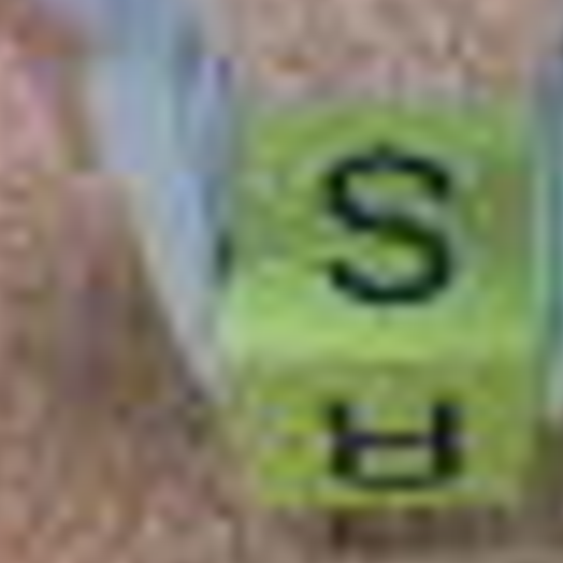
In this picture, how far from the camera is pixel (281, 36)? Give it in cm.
Around 24.9 cm.
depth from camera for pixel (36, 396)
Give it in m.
Around 0.213 m.
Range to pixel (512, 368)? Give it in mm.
Around 167 mm.
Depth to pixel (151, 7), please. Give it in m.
Around 0.152 m.
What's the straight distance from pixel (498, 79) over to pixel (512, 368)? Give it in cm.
Around 8.2 cm.
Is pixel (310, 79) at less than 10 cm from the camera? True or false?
False.
